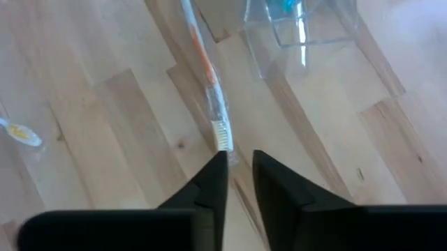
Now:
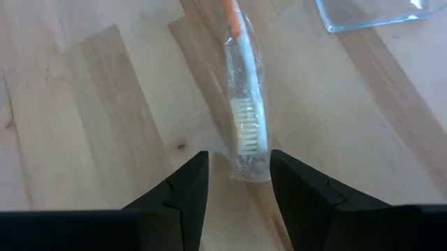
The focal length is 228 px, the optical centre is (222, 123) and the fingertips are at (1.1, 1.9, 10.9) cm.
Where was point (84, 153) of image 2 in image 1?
[119, 154]
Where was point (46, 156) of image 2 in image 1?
[92, 157]
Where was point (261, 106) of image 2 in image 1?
[227, 123]
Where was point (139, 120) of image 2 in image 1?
[153, 131]
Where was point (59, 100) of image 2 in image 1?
[94, 119]
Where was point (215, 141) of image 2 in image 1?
[201, 142]
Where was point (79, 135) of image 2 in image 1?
[113, 142]
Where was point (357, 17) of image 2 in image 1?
[275, 71]
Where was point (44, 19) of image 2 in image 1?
[75, 63]
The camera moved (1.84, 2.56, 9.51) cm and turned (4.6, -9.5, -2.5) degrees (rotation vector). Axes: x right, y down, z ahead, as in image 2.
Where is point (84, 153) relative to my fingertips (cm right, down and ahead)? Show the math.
Same point in image 1: (119, 154)
Lens distortion: small
With the camera's turn undone = (119, 154) rotated by (-4.6, 9.5, 2.5) degrees = (159, 167)
Parallax in x = 159 - 84 = 75 px
Pixels from centre = 159 - 222 = -63 px
Depth = (focal length * move right - pixels from centre * move ahead) / parallax = (228 * 1.84 - (-63) * 9.51) / 75 = (419.52 - (-599.13)) / 75 = 1018.65 / 75 = 13.6 cm
Right of the camera = (x - centre x) * depth / focal length = (84 - 222) * 13.6 / 228 = -8.2 cm
Down from the camera = (y - centre y) * depth / focal length = (153 - 123) * 13.6 / 228 = 1.8 cm
Offset = (right, down, depth) - fingertips = (-8.2, 1.8, 13.6) - (1.1, 1.9, 10.9) = (-9.3, -0.1, 2.7) cm
Between the fingers? no
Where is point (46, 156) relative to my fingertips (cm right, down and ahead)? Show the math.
Same point in image 1: (92, 157)
Lens distortion: small
With the camera's turn undone = (92, 157) rotated by (-4.6, 9.5, 2.5) degrees = (135, 168)
Parallax in x = 135 - 46 = 89 px
Pixels from centre = 135 - 222 = -87 px
Depth = (focal length * move right - pixels from centre * move ahead) / parallax = (228 * 1.84 - (-87) * 9.51) / 89 = (419.52 - (-827.37)) / 89 = 1246.89 / 89 = 14.0 cm
Right of the camera = (x - centre x) * depth / focal length = (46 - 222) * 14.0 / 228 = -10.8 cm
Down from the camera = (y - centre y) * depth / focal length = (156 - 123) * 14.0 / 228 = 2.0 cm
Offset = (right, down, depth) - fingertips = (-10.8, 2.0, 14.0) - (1.1, 1.9, 10.9) = (-11.9, 0.1, 3.1) cm
Between the fingers? no
